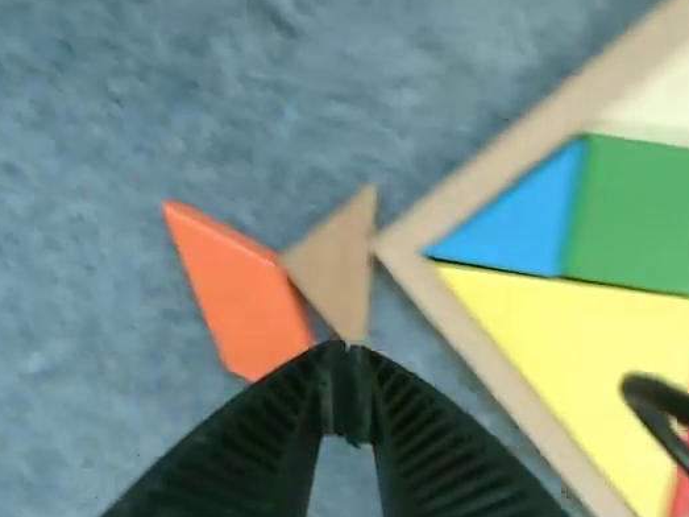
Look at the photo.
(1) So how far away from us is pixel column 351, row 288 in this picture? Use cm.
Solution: 15.8cm
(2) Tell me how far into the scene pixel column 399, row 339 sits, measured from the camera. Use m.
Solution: 0.171m
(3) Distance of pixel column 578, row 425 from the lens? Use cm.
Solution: 16.2cm
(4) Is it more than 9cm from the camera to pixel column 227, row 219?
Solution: yes
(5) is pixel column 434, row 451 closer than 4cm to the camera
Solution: no
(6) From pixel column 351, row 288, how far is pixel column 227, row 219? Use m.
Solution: 0.041m
